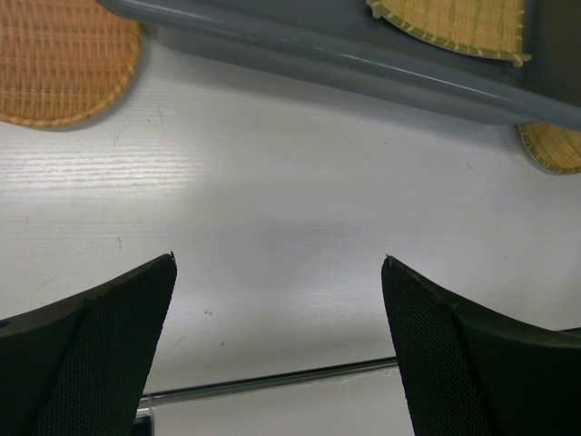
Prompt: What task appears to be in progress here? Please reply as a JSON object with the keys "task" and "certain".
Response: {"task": "possibly moving woven items into or out of a grey container", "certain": false}

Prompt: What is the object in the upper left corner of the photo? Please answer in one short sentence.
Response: It is an orange-brown woven item with a rounded edge, resembling a wicker mat or shallow basket.

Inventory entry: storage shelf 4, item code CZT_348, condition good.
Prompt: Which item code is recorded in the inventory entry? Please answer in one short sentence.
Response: The recorded item code is CZT_348.

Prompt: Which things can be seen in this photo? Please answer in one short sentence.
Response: A grey bin, several woven wicker-like pieces, a pale surface, a dark strip along its lower part and two black gripper fingers are visible.

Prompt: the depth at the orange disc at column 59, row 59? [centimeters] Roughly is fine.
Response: ~33 centimetres

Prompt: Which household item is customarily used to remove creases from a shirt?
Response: A clothes iron

